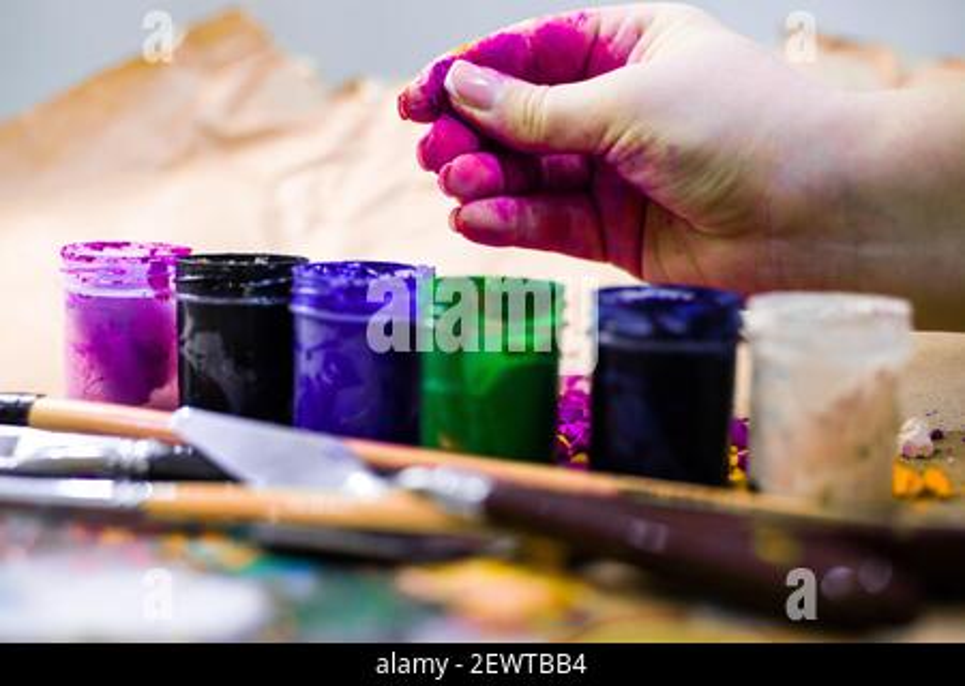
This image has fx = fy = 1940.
Between the green paint jar @ column 490, row 365 and the violet paint jar @ column 663, row 382, how far is it? The straight-line distance between the violet paint jar @ column 663, row 382 and the green paint jar @ column 490, row 365 is 45 millimeters.
What's the camera depth reading for the paint jar @ column 826, row 395? In camera coordinates, the paint jar @ column 826, row 395 has a depth of 470 millimeters.
Roughly how far is the purple paint jar @ column 357, row 348 from the paint jar @ column 826, row 395 in the actual scene? The vector from the purple paint jar @ column 357, row 348 to the paint jar @ column 826, row 395 has a length of 125 millimeters.
